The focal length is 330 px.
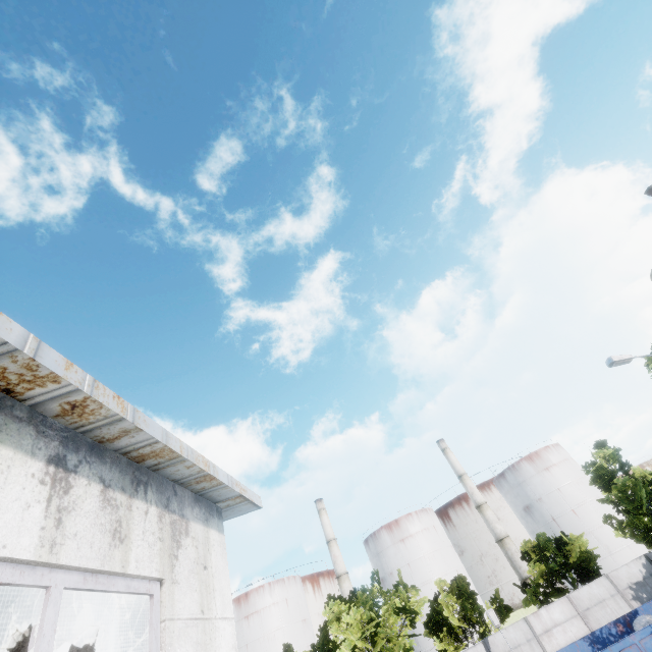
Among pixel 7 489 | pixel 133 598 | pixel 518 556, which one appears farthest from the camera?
pixel 518 556

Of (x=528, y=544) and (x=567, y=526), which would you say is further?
(x=567, y=526)

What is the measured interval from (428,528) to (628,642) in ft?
131

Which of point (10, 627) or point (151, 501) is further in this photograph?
point (10, 627)

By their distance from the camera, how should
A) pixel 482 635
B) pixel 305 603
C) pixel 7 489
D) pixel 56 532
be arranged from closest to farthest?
pixel 7 489 → pixel 56 532 → pixel 482 635 → pixel 305 603

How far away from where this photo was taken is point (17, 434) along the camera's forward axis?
2.29m

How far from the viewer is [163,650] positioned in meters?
2.75

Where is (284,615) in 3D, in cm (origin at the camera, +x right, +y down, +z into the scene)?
(-603, 4237, 4766)

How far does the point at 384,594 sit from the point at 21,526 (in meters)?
32.2

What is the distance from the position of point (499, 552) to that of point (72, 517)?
9735cm

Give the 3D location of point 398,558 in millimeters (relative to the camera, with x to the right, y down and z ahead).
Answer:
(10704, 34208, 47906)

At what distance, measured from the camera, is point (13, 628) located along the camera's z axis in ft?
13.7

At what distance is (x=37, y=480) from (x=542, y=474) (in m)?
63.9

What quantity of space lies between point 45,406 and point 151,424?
88 centimetres

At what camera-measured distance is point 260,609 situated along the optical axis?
47.6 meters

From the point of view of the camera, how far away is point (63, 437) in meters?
2.64

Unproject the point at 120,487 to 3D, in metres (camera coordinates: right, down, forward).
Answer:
(-1.90, 1.49, 3.02)

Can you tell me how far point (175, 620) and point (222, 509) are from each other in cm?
188

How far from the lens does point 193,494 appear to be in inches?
164

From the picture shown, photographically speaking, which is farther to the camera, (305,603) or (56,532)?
(305,603)

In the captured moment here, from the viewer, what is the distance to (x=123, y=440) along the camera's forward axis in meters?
3.05

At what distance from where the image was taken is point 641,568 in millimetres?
20688

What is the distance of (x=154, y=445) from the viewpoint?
3.23 m
